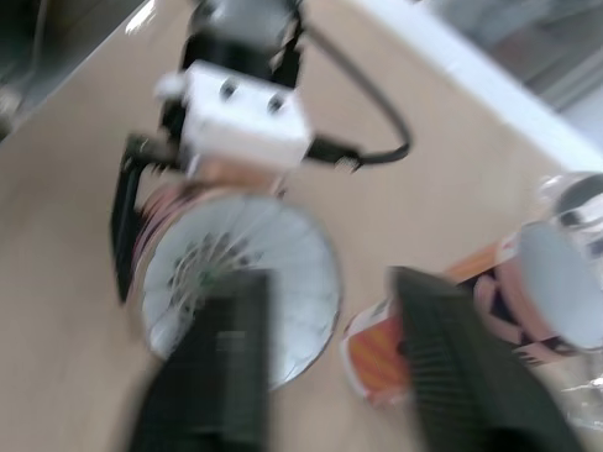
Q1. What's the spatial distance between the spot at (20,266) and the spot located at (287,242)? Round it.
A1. They're about 17 cm apart.

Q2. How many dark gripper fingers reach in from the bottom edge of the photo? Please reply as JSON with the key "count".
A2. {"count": 2}

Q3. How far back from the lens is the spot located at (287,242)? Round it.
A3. It's roughly 16 cm from the lens.

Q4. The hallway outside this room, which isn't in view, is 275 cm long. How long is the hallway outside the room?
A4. The hallway is 275 cm long.

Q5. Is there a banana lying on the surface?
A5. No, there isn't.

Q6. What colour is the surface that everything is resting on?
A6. The surface is a light tan or beige colour.

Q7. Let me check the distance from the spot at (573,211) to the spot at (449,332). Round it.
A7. Best guess: 50 cm.

